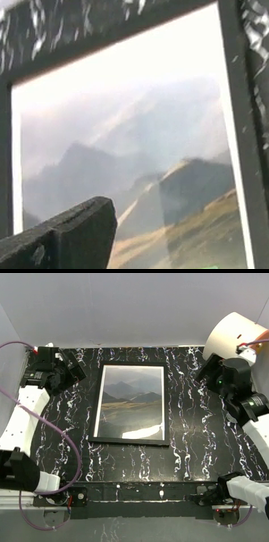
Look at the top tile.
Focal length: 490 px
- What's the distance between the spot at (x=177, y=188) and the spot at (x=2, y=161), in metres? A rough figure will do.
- Roughly 0.26 metres.
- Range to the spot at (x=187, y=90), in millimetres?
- It's roughly 514 millimetres from the lens.
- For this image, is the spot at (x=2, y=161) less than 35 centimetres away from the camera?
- Nope
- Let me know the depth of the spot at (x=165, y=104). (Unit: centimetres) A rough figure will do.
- It's about 53 centimetres away.
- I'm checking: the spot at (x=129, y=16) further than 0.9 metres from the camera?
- Nope
